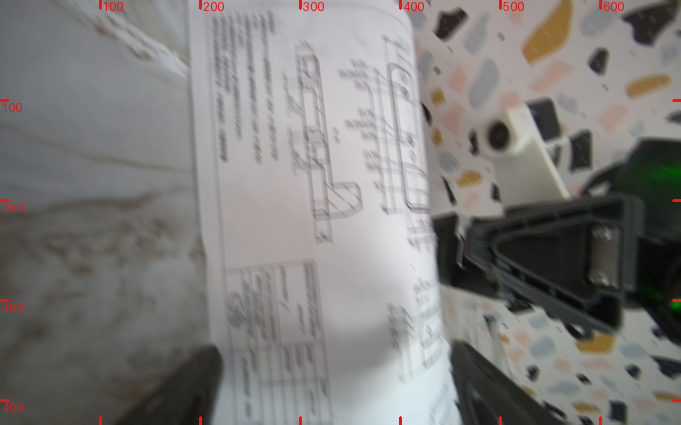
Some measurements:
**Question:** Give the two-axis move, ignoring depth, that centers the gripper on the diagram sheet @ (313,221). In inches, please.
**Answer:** Approximately 0.3 inches left and 1.6 inches up.

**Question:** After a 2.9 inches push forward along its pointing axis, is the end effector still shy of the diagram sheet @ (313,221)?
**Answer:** No.

